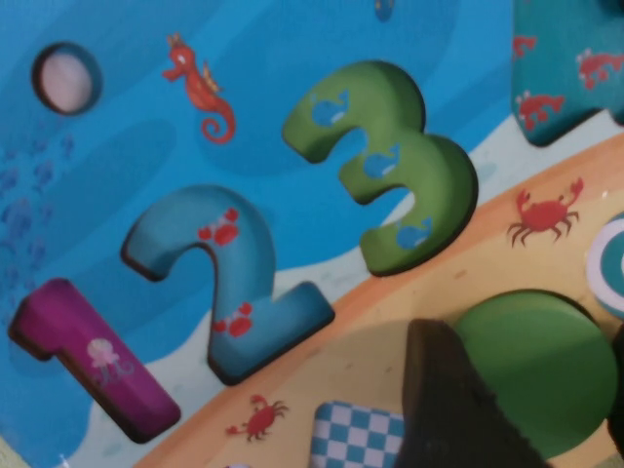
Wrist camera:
How far back from the lens is point (x=590, y=209)? Measure in m. Round it.
0.12
how far is it point (x=572, y=88) to point (x=554, y=390)
Measure in m. Round it.
0.06
how far apart point (x=281, y=17) and point (x=134, y=155)
Measure in m. Round it.
0.04
